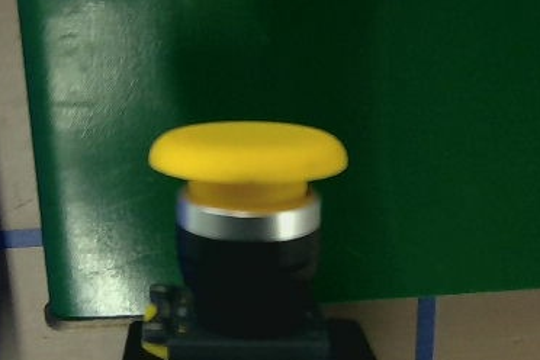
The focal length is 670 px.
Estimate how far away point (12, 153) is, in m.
0.34
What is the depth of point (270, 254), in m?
0.15
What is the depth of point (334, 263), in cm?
28.3
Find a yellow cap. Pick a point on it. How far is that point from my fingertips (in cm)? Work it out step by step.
Where the fingertips would meet: at (253, 358), depth ~ 16.0 cm
Yellow cap: at (247, 166), depth ~ 15.5 cm
Ahead = object depth - fingertip depth = 15.5 - 16.0 = -0.5 cm
Right of the fingertips ~ -0.2 cm
Down from the fingertips ~ -4.6 cm
Straight-line distance = sqrt(ahead**2 + right**2 + down**2) = sqrt((-0.5)**2 + (-0.2)**2 + (-4.6)**2) = 4.6 cm
